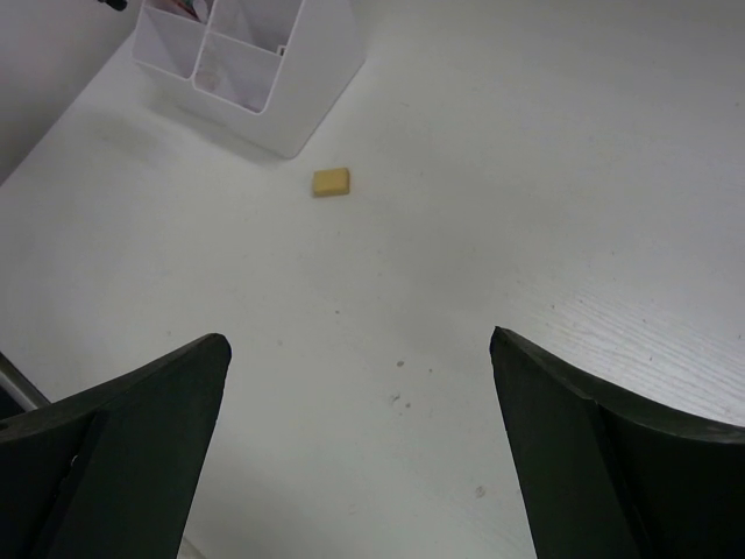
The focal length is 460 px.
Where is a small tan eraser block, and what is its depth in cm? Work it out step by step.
Location: (332, 181)
Opposite edges: (313, 182), (349, 182)
Span in pixels = 349 - 313 = 36 px
True span ≈ 3.5 cm
Distance = focal length · true span / span in pixels = 460 · 3.5 / 36 = 44.7 cm
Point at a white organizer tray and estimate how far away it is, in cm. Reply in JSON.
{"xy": [264, 69], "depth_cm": 41.4}
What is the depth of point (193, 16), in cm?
46.0
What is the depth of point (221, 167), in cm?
47.5
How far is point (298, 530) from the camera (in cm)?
34.1
